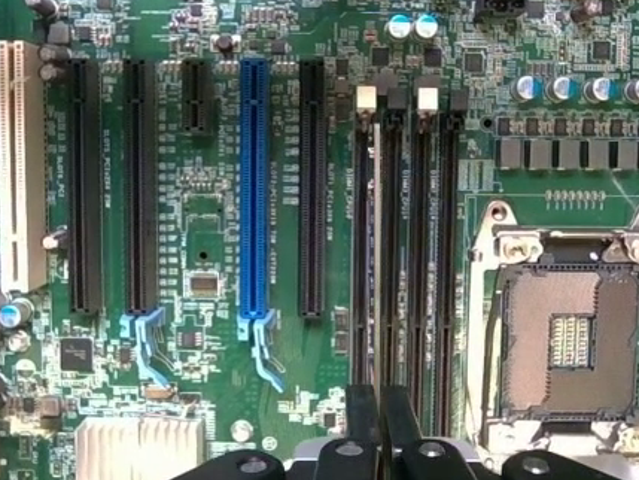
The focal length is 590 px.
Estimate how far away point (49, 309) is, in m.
0.217
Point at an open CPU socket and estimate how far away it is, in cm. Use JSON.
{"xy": [572, 333], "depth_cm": 21.7}
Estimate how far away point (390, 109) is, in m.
0.196
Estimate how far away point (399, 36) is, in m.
0.205
